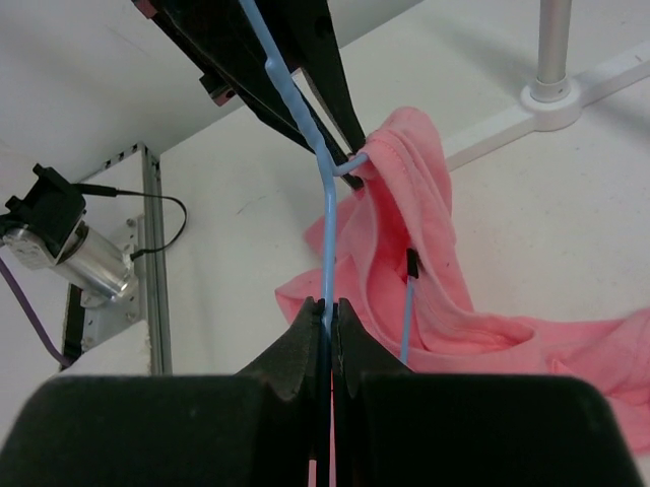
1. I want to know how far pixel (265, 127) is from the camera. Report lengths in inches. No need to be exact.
About 25 inches
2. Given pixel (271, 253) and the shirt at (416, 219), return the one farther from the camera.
Pixel (271, 253)
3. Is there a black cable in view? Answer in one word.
Yes
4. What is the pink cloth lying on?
a white surface
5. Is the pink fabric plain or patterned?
plain
